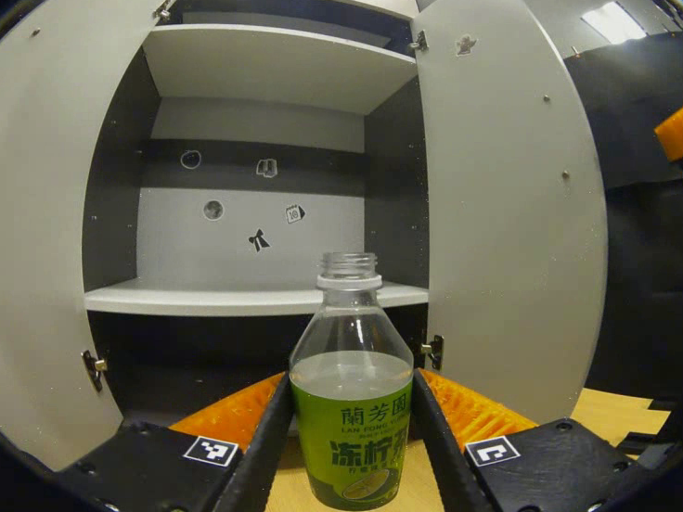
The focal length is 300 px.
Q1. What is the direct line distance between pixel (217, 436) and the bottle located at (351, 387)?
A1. Approx. 2.3 inches.

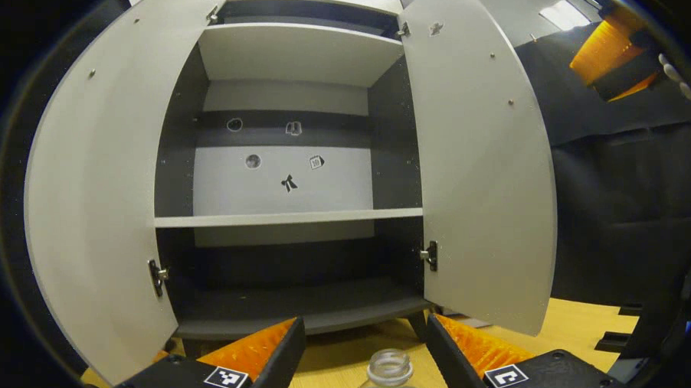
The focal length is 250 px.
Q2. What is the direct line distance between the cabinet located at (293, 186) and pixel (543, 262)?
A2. Approx. 22.9 inches.

